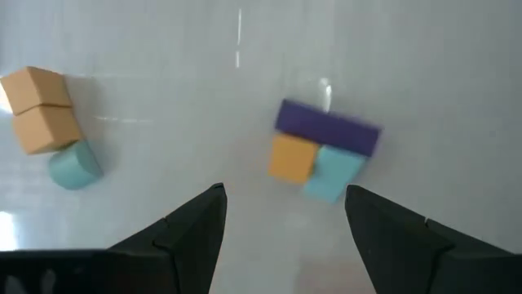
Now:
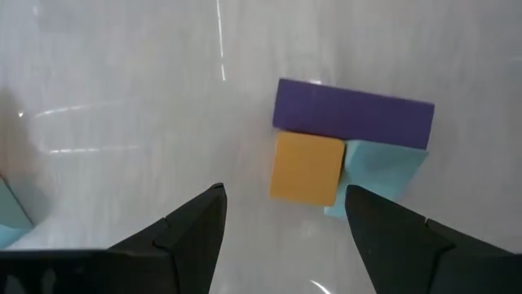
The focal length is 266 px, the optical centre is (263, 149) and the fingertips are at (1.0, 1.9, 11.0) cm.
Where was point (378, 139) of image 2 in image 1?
[342, 147]
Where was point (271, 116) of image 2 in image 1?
[274, 122]
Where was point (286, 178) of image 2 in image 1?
[278, 164]
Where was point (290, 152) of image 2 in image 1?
[283, 148]
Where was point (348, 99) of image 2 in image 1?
[327, 118]
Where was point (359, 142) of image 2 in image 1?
[326, 147]
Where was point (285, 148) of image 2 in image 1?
[280, 145]
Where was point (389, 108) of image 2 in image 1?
[353, 127]
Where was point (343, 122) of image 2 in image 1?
[322, 133]
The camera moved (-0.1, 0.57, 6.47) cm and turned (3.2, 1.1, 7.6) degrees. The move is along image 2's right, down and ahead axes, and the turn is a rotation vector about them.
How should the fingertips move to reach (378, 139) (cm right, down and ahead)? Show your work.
Match in image 1: (342, 147)
Lens distortion: small
Corrected for the turn = (342, 147) rotated by (-3.2, -1.1, -7.6) degrees = (337, 152)
Disparity in x = 337 − 378 = -41 px
Pixels from centre = 337 − 263 = 74 px
Depth = (focal length × move right − pixels from centre × move ahead) / disparity = (266 × (-0.1) − 74 × 6.47) / (-41) = (-26.6 − 478.78) / (-41) = -505.38 / (-41) = 12.3 cm
Right of the camera = (x − centre x) × depth / focal length = (378 − 263) × 12.3 / 266 = 5.3 cm
Down from the camera = (y − centre y) × depth / focal length = (139 − 149) × 12.3 / 266 = -0.5 cm
Offset = (right, down, depth) − fingertips = (5.3, -0.5, 12.3) − (1.0, 1.9, 11.0) = (4.3, -2.4, 1.3) cm
Would closing now pinch that exact spot? no
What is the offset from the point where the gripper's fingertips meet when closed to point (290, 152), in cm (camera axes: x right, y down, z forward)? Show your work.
Match in image 1: (283, 148)
Lens distortion: small
Corrected for the turn = (283, 148) rotated by (-3.2, -1.1, -7.6) degrees = (279, 161)
Disparity in x = 279 − 290 = -11 px
Pixels from centre = 279 − 263 = 16 px
Depth = (focal length × move right − pixels from centre × move ahead) / disparity = (266 × (-0.1) − 16 × 6.47) / (-11) = (-26.6 − 103.52) / (-11) = -130.12 / (-11) = 11.8 cm
Right of the camera = (x − centre x) × depth / focal length = (290 − 263) × 11.8 / 266 = 1.2 cm
Down from the camera = (y − centre y) × depth / focal length = (152 − 149) × 11.8 / 266 = 0.1 cm
Offset = (right, down, depth) − fingertips = (1.2, 0.1, 11.8) − (1.0, 1.9, 11.0) = (0.2, -1.8, 0.8) cm
Would closing now pinch that exact spot? maybe
